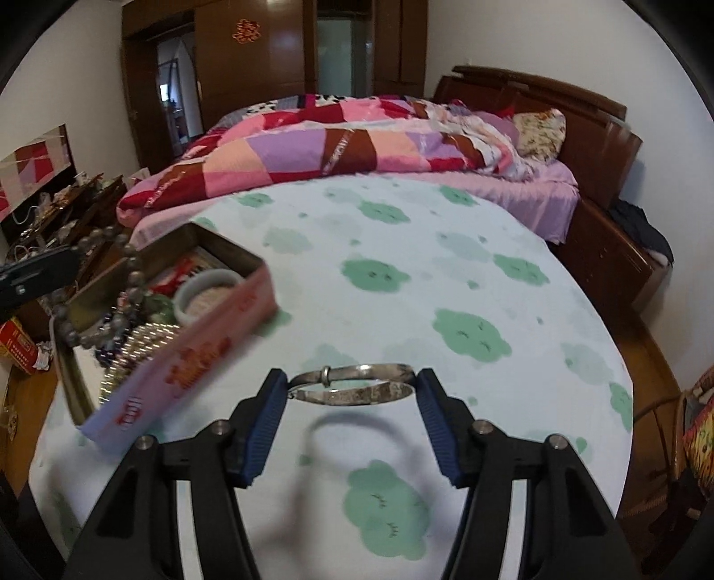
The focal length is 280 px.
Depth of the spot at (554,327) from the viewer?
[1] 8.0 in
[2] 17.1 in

[1] 8.0 in

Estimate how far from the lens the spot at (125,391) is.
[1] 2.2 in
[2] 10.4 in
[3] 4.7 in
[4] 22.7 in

[3] 4.7 in

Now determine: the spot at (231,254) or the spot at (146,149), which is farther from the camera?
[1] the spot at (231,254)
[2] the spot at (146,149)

[2] the spot at (146,149)

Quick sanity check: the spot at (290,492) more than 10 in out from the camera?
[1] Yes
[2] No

[2] No

